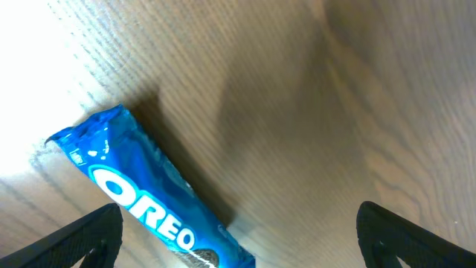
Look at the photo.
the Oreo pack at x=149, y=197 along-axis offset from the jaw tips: 0.051 meters
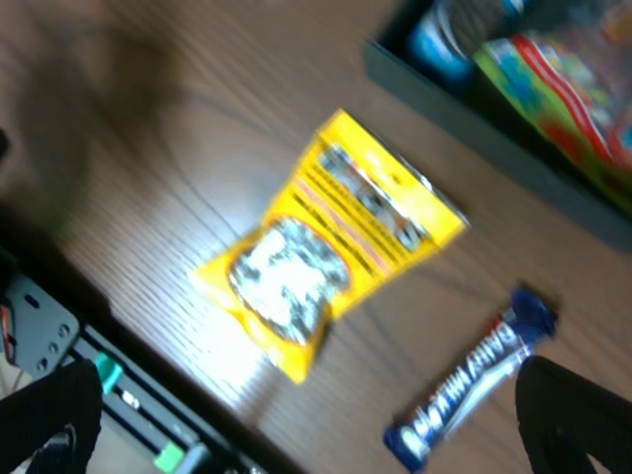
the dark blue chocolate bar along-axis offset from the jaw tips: 0.148 meters
